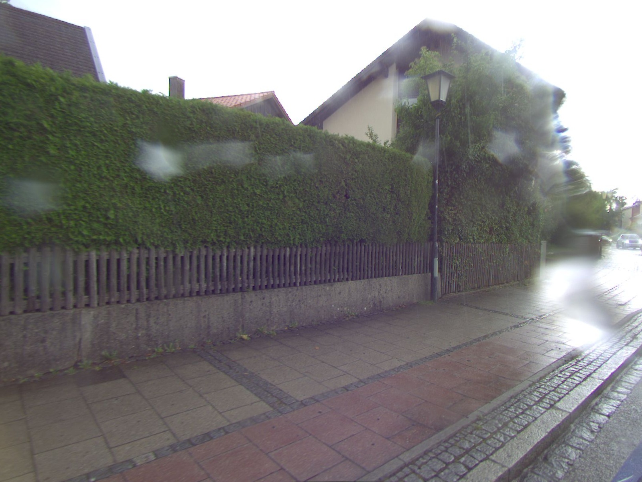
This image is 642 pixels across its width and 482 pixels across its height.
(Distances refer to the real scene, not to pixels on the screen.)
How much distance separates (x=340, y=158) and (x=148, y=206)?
2753mm

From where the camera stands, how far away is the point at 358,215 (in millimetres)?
6026

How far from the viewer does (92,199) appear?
12.5 ft

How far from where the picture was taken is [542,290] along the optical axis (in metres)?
9.23

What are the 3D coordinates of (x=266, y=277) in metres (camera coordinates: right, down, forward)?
(-0.69, 0.44, 5.14)

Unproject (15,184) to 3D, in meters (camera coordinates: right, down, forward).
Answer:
(-2.56, -0.46, 3.48)

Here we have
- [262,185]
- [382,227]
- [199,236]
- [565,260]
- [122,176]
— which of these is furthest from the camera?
[565,260]

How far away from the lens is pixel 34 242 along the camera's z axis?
3.59 metres

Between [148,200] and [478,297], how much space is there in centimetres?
640

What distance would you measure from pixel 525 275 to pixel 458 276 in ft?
12.3

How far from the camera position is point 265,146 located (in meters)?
4.98

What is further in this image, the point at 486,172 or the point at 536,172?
the point at 536,172

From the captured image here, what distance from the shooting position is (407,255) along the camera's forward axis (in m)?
7.04

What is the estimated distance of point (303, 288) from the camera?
17.9 feet

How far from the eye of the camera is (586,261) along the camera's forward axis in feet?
52.7

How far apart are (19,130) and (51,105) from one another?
33cm

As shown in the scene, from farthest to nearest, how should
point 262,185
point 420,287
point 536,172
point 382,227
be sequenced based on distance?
1. point 536,172
2. point 420,287
3. point 382,227
4. point 262,185

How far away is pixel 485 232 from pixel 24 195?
8400 millimetres

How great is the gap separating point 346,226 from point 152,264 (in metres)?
2.72

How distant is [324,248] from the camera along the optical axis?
574 centimetres

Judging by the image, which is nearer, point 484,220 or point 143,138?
point 143,138

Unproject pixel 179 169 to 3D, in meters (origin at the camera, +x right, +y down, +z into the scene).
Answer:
(-1.50, -0.73, 4.33)
